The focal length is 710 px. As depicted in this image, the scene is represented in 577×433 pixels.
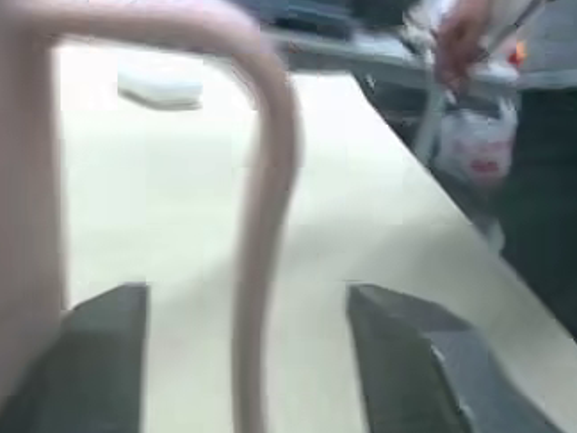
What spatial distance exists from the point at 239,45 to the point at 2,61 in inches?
0.84

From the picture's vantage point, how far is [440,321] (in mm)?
81

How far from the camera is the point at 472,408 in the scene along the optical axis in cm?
6.7

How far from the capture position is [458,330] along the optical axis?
0.258 feet

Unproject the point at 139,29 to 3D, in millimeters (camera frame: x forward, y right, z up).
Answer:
(61, -13, 16)

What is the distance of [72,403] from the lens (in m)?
0.062

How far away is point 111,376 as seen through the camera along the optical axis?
0.067 meters

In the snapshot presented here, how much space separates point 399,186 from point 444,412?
0.335 m

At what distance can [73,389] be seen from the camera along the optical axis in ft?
0.209

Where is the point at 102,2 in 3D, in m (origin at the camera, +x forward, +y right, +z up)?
(0.060, -0.016, 0.018)

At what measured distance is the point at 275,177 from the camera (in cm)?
7.2

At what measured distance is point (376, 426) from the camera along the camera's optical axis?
0.093 m

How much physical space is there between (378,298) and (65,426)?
0.153 ft

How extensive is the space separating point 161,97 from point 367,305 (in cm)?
36.6

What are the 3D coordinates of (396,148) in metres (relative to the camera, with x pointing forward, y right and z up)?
(0.490, 0.071, 0.045)

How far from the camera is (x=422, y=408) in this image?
2.89 inches
